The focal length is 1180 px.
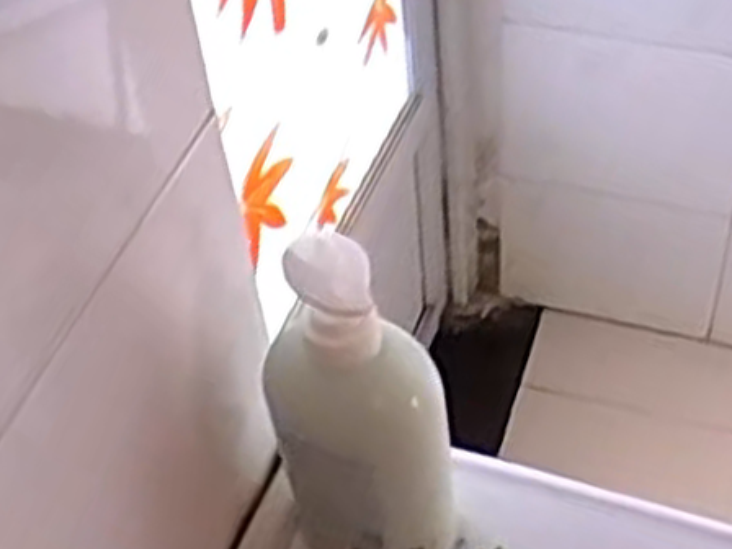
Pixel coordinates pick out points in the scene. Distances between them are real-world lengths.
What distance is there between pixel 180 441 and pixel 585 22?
2.789 ft

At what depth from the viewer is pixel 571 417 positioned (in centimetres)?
156.8

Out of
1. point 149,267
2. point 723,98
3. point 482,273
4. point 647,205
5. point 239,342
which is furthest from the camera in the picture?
point 482,273

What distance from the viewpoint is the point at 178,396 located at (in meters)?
0.57

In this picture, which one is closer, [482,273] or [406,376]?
[406,376]

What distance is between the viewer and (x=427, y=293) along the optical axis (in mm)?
1656

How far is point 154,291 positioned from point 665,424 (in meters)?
1.13

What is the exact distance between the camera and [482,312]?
1682mm

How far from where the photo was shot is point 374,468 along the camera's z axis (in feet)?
1.88

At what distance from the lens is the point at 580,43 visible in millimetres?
1301

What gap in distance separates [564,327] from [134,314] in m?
1.16

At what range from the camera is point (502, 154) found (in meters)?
1.48

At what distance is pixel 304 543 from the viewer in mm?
673

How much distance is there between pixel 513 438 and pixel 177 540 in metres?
1.03

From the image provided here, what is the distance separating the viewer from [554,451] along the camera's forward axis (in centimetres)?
156.9

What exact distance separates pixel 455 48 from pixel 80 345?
88.6 centimetres

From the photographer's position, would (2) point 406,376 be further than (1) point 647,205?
No

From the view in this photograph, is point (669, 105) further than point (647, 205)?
No

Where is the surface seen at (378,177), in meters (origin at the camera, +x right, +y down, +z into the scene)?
(0.016, -0.123, 1.491)

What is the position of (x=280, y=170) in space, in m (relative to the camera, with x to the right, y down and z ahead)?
(-0.075, -0.091, 1.040)

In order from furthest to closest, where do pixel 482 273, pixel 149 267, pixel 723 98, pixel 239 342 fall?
pixel 482 273 → pixel 723 98 → pixel 239 342 → pixel 149 267

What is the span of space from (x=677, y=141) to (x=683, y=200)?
9.9 cm

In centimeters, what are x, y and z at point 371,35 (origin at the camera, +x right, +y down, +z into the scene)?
(0.6, -24.2, 118.7)
